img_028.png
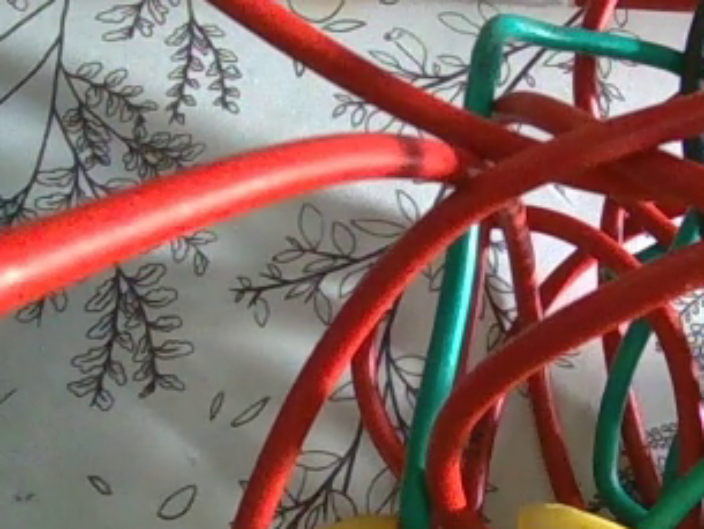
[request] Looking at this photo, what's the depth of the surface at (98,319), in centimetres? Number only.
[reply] 12.1
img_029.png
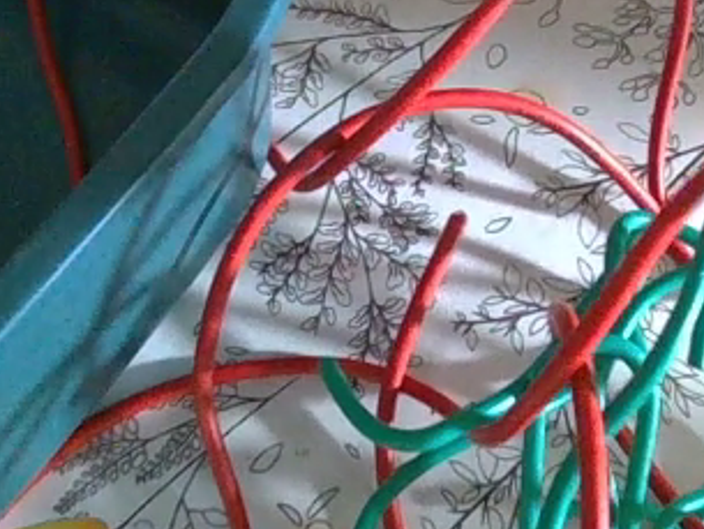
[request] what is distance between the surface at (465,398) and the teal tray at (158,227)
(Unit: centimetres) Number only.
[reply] 6.5
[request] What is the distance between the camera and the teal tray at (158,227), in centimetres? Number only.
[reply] 12.3
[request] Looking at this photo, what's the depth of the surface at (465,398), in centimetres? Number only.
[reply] 16.0
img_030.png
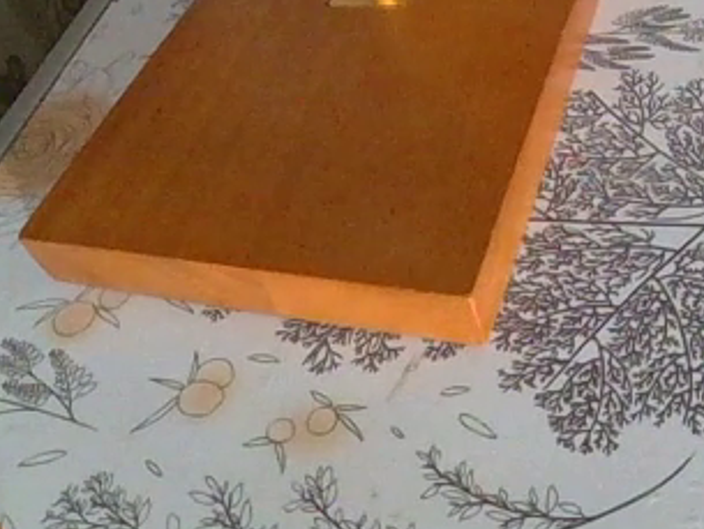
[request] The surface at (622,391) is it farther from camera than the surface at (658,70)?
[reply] No.
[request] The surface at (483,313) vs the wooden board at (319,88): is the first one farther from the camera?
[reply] No.
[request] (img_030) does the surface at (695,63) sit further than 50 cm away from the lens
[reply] No.
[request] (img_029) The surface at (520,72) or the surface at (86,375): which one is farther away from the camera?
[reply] surface at (520,72)
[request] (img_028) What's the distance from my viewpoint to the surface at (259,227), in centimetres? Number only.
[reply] 12.8
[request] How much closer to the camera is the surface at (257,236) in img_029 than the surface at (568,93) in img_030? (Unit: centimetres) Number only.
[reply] 5.6
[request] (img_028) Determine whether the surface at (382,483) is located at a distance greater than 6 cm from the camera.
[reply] Yes.
